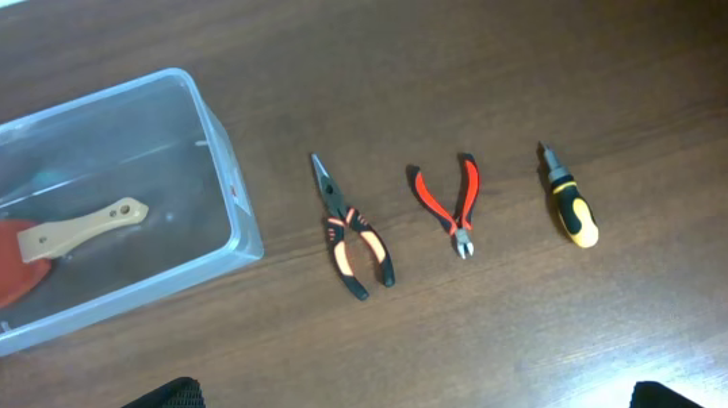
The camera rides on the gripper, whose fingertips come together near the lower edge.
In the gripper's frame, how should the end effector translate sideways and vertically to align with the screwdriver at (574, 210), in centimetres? Right: 15.9 cm, down: 8.4 cm.
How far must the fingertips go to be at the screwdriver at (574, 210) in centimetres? Approximately 39.3 cm.
